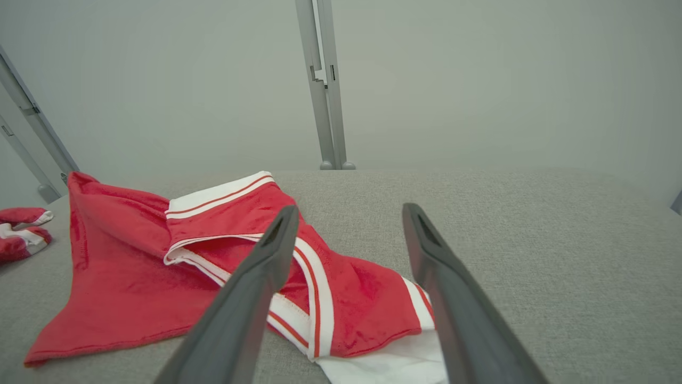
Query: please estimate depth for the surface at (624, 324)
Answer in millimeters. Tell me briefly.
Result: The camera is 193mm from the surface at (624, 324).
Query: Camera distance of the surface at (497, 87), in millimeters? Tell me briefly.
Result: I'd say 595mm.
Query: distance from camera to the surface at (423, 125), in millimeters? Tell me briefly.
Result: About 672mm from the camera.
